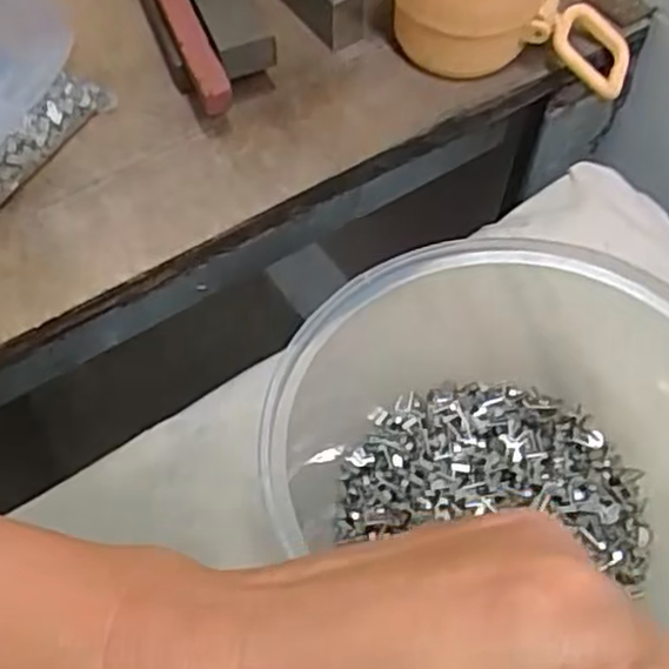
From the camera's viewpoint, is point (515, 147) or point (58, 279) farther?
point (515, 147)

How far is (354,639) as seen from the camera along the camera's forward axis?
5.30 inches

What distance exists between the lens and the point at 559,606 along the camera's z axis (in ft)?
0.411

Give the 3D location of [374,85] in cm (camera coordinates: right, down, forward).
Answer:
(1.7, -10.7, 36.3)

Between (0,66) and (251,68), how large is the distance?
10.3 cm

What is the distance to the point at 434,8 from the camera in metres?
0.336

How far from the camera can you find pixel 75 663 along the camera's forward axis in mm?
140

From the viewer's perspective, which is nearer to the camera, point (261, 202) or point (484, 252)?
point (484, 252)

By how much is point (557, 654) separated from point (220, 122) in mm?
278

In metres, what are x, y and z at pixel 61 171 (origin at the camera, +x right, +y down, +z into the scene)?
(-0.113, -0.067, 0.338)

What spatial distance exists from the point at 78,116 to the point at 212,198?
0.071m

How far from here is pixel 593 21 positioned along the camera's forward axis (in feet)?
1.203

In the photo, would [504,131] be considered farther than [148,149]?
Yes

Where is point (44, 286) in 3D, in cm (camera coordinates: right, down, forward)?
(-11.1, -1.8, 30.9)

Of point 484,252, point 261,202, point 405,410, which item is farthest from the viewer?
point 261,202

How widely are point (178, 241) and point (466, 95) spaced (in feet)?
0.459

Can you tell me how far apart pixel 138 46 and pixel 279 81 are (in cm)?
6.9

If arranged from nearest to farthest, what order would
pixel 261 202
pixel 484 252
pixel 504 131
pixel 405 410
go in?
pixel 484 252
pixel 405 410
pixel 261 202
pixel 504 131

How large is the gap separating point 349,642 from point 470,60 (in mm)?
279

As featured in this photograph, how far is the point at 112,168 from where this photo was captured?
0.339m

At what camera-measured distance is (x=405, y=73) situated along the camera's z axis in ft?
1.216

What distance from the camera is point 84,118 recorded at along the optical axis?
1.149 feet

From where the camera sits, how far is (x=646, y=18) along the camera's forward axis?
1.239ft
